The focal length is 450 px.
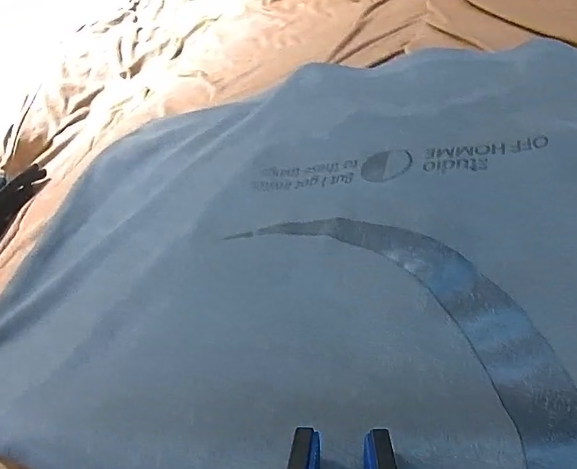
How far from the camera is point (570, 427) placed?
0.094 meters

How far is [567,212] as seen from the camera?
135 mm

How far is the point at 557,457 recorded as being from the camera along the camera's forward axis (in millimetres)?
91

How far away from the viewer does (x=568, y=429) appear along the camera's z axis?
0.308 ft

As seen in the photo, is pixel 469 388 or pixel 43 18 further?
pixel 43 18

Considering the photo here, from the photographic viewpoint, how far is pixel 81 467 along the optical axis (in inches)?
5.74

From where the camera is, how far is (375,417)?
4.56 inches

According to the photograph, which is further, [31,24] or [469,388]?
[31,24]

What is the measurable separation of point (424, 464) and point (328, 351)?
0.046m

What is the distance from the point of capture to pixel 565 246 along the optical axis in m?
0.127

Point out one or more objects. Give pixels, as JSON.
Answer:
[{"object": "brown blanket", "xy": [273, 8]}]

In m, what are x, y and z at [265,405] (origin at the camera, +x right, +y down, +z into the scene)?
(-0.008, 0.051, 0.131)

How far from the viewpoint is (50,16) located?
0.984m

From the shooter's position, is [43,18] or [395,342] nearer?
[395,342]

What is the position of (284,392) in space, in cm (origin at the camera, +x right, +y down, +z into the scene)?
(-0.2, 4.7, 13.2)

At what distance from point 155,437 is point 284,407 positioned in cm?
4.9

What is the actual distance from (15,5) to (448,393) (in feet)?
4.107
